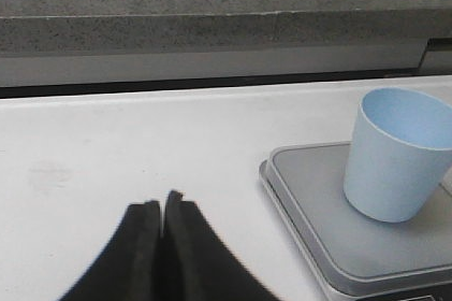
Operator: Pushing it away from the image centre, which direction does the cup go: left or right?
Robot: right
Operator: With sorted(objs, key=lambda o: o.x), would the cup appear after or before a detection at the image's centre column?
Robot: after
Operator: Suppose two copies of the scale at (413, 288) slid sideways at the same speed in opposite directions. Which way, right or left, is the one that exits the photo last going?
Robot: left
